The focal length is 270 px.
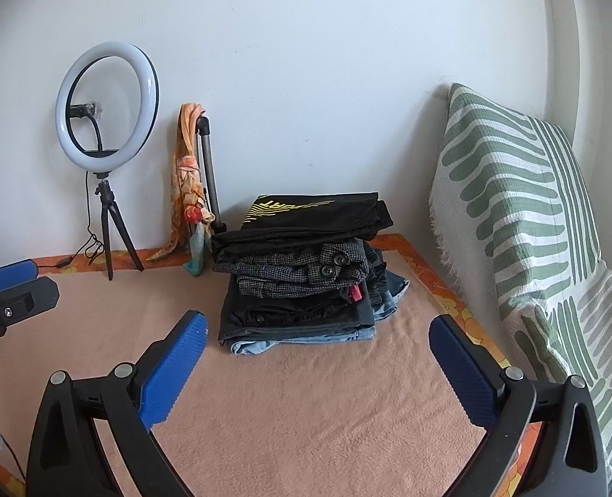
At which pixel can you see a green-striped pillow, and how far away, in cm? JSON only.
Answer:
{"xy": [524, 207], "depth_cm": 40.4}

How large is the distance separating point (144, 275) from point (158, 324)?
0.525 feet

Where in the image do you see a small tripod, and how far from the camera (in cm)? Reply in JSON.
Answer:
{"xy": [105, 197], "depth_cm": 42.3}

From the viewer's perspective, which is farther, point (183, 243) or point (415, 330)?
point (183, 243)

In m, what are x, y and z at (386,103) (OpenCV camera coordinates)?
(0.178, -0.324, 0.517)

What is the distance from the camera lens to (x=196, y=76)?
0.42m

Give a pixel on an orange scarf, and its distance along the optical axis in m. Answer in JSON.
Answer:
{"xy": [191, 190], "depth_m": 0.435}

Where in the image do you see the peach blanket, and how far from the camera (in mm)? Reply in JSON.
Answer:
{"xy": [315, 421], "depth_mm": 280}

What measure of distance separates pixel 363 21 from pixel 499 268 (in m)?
0.58

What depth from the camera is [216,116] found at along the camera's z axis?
0.47m

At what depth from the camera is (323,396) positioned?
312 mm

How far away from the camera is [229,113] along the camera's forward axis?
47.8 cm

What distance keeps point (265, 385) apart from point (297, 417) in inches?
2.49

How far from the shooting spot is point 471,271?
1.576 feet

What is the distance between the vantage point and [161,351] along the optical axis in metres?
0.08

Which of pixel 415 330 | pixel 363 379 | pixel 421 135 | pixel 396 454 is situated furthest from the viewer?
pixel 421 135

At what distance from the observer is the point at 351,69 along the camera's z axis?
0.47 metres

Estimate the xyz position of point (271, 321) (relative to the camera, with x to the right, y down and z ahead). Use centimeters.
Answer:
(-4.8, 10.1, 36.0)

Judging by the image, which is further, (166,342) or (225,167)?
(225,167)

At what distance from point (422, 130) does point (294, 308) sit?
516mm

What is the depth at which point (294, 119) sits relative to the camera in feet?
1.67
